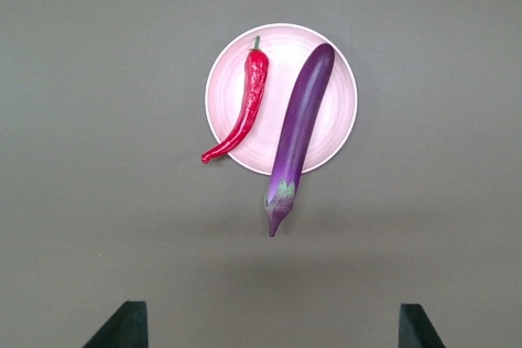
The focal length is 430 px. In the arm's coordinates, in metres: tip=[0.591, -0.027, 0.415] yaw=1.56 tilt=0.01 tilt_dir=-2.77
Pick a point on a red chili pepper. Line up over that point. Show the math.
Red chili pepper: at (258, 63)
Spot straight below the gripper: (295, 177)
Error right in the image: about -0.046 m
Error up in the image: about 0.148 m
Image right, in the arm's axes = (cos(yaw), sin(yaw)) = (cos(1.56), sin(1.56)) = (0.011, 1.000)
Image up, in the arm's axes = (-sin(yaw), cos(yaw)) = (-1.000, 0.011)
Move = error right * image right + error up * image up = -0.046 * (0.011, 1.000) + 0.148 * (-1.000, 0.011) = (-0.149, -0.044) m
New position = tip + move = (0.591, -0.027) + (-0.149, -0.044) = (0.442, -0.071) m
Distance to move = sqrt((-0.149)^2 + (-0.044)^2) = 0.155 m
Lined up already (within 0.02 m)? 0.155 >= 0.02, so no
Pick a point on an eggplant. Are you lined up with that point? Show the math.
Eggplant: at (314, 75)
Spot straight below the gripper: (295, 177)
Error right in the image: about 0.026 m
Error up in the image: about 0.128 m
Image right, in the arm's axes = (cos(yaw), sin(yaw)) = (cos(1.56), sin(1.56)) = (0.011, 1.000)
Image up, in the arm's axes = (-sin(yaw), cos(yaw)) = (-1.000, 0.011)
Move = error right * image right + error up * image up = 0.026 * (0.011, 1.000) + 0.128 * (-1.000, 0.011) = (-0.128, 0.027) m
New position = tip + move = (0.591, -0.027) + (-0.128, 0.027) = (0.463, 0.000) m
Distance to move = sqrt((-0.128)^2 + 0.027^2) = 0.131 m
Lined up (within 0.02 m)? 0.131 >= 0.02, so no
